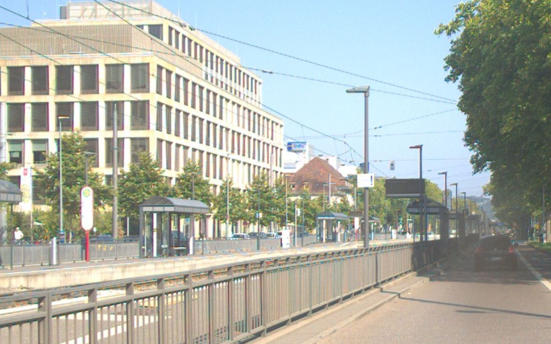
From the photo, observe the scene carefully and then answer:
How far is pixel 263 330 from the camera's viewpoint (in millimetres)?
11680

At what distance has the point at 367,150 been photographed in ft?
72.5

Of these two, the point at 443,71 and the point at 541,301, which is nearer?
the point at 541,301

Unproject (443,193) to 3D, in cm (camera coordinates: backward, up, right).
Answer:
(-5642, -123, 1026)

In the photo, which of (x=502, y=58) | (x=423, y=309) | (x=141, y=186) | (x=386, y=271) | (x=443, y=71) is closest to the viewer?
(x=423, y=309)

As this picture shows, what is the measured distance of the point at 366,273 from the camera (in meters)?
20.5

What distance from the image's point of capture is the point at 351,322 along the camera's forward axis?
1459 cm

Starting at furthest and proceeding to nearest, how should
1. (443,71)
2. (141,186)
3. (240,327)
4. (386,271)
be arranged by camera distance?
(141,186)
(443,71)
(386,271)
(240,327)

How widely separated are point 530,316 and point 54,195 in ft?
179

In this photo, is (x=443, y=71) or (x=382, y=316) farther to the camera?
(x=443, y=71)

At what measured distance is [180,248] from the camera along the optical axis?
176ft

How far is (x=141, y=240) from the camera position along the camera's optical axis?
47.8 m

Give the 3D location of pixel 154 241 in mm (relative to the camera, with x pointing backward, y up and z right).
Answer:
(-47576, -3342, -6043)

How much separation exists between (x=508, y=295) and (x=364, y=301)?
5.99 metres

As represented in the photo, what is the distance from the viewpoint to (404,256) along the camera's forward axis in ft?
93.2

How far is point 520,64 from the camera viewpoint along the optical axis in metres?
28.7

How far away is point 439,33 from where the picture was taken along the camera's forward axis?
33520 millimetres

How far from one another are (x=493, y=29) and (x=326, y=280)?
61.1 feet

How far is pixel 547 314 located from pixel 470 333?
453cm

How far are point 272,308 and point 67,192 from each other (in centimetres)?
5455

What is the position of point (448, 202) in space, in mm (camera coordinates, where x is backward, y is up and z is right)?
(-56303, -1760, 10587)

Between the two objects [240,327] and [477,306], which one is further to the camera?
[477,306]

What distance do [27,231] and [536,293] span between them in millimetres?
60555
